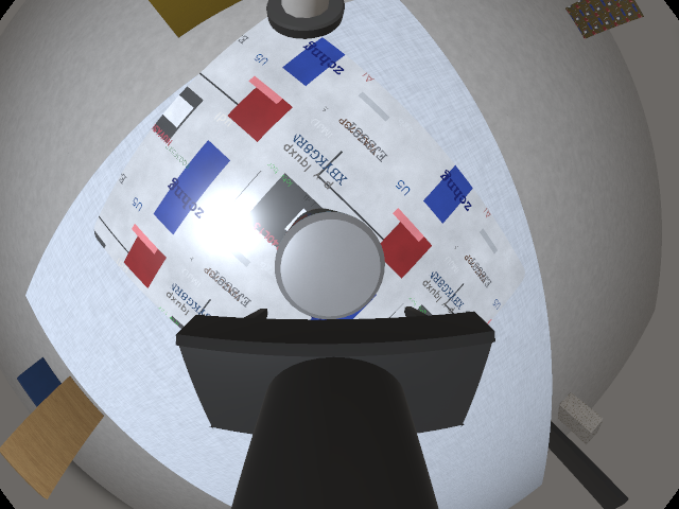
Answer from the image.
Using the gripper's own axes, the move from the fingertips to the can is 0.003 meters left, 0.039 meters up and 0.017 meters back.
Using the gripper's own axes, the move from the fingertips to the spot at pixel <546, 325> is 0.377 meters right, 0.128 meters down and 0.142 meters forward.
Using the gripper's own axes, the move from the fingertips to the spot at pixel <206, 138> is 0.138 meters left, 0.143 meters up and 0.095 meters forward.
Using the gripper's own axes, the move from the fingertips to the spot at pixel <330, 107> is 0.006 meters left, 0.170 meters up and 0.112 meters forward.
